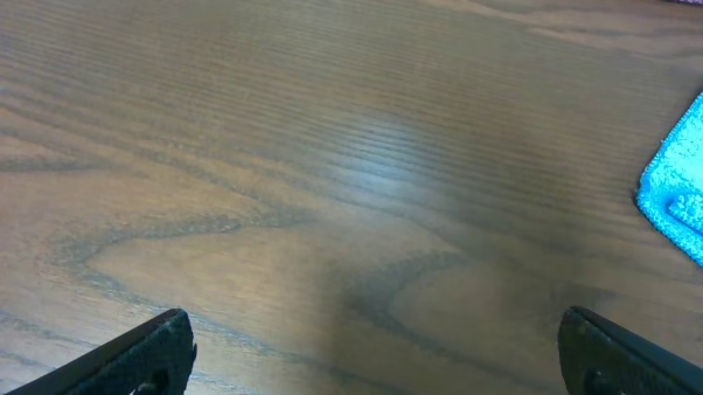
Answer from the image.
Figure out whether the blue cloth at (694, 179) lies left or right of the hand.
Right

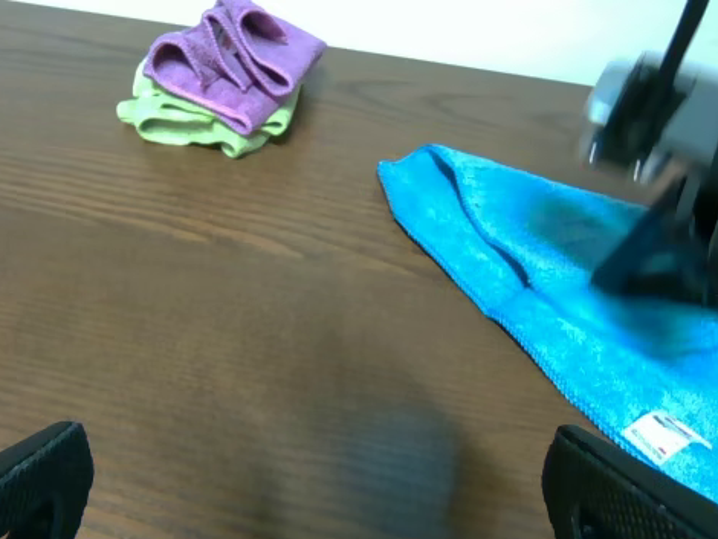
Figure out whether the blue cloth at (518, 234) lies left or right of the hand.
Right

